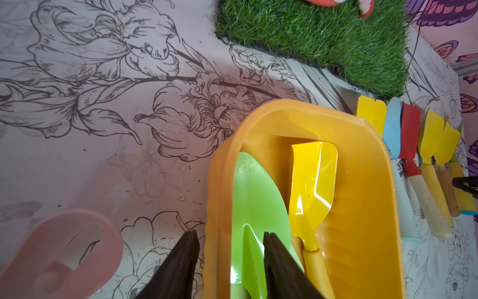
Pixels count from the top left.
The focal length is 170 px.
Is the gripper going to be short of the shallow yellow plastic storage box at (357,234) even after moving 90 mm in the direction it points? (Y/N)
N.
How far sideways must you move the gripper to be aligned with the shallow yellow plastic storage box? Use millimetres. Tell me briefly.
It's 114 mm right.
